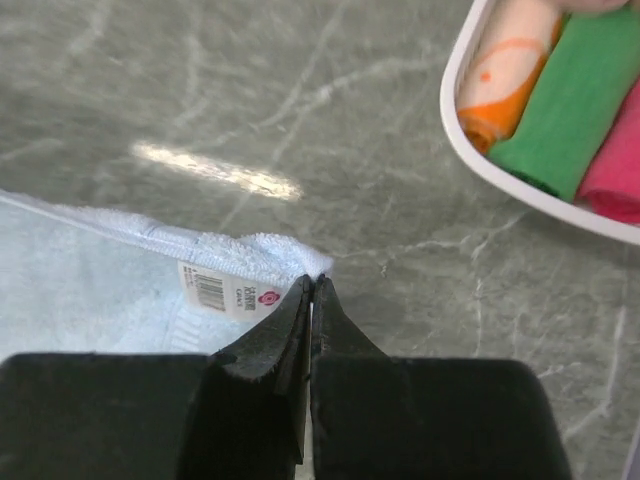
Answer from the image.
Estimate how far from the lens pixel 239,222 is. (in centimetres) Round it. Depth: 40 centimetres.
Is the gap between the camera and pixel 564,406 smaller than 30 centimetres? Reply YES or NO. NO
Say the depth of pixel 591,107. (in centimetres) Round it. Looks like 30 centimetres.
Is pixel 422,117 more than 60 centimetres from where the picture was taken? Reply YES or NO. NO
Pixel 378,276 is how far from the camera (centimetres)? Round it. It's about 39 centimetres away.
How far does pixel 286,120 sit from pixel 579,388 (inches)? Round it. Roughly 15 inches.
